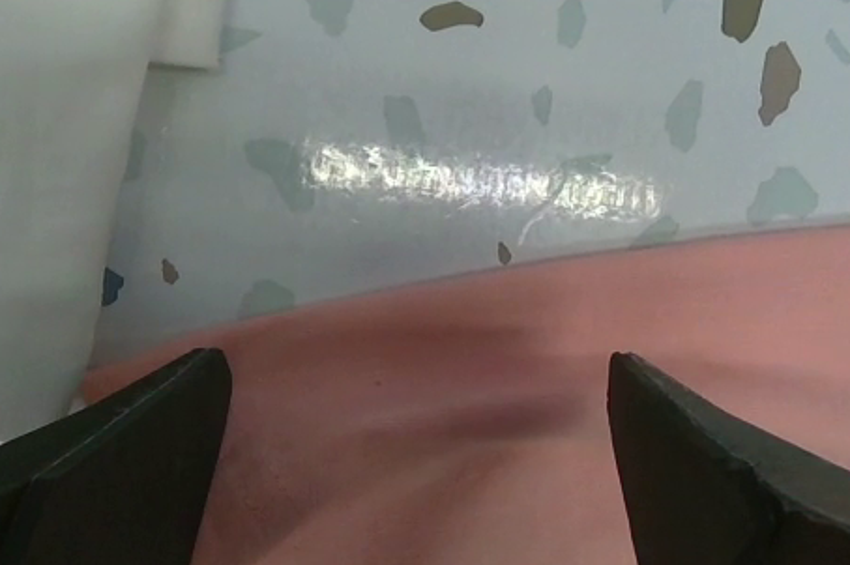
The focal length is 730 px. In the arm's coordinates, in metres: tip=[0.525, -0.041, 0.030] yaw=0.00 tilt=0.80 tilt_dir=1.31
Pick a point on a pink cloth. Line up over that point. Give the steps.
Pink cloth: at (416, 522)
Spot straight below the gripper: (399, 351)
Error right in the image ≈ 0.004 m
Error up in the image ≈ -0.041 m
Image right, in the arm's axes = (cos(yaw), sin(yaw)) = (cos(0.00), sin(0.00)) = (1.000, 0.000)
Image up, in the arm's axes = (-sin(yaw), cos(yaw)) = (0.000, 1.000)
Move = error right × image right + error up × image up = 0.004 × (1.000, 0.000) + (-0.041) × (0.000, 1.000) = (0.004, -0.041) m
New position = tip + move = (0.525, -0.041) + (0.004, -0.041) = (0.529, -0.082) m
Length of the move = √(0.004² + (-0.041)²) = 0.041 m
Already lined up (within 0.02 m)? 0.041 ≥ 0.02, so no
